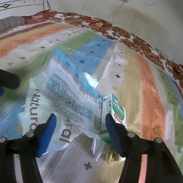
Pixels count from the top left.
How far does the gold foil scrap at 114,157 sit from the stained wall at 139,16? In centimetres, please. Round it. 115
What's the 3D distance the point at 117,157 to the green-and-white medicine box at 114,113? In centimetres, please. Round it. 9
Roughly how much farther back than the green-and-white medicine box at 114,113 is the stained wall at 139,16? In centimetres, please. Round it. 54
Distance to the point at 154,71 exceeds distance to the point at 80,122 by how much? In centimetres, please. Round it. 43
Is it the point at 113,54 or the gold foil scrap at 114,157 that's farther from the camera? point at 113,54
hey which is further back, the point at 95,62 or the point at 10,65 point at 95,62
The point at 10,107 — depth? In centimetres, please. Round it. 17
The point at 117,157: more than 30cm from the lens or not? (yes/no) No
